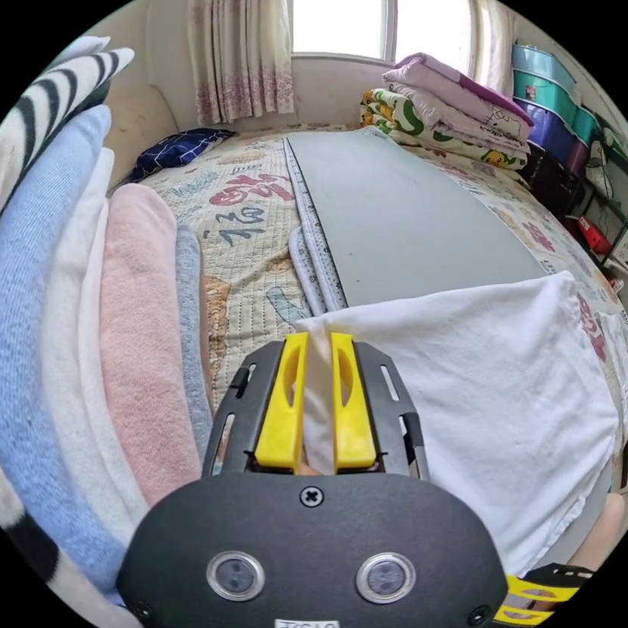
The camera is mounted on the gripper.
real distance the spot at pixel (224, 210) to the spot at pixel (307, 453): 36.6 cm.
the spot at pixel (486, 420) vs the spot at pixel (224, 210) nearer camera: The spot at pixel (486, 420).
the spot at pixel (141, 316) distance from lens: 8.9 cm.
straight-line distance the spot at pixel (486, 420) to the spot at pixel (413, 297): 12.9 cm.
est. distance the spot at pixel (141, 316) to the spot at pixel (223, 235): 23.3 cm.
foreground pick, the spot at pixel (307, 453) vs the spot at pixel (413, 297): The spot at pixel (307, 453).
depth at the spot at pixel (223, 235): 28.6 cm.
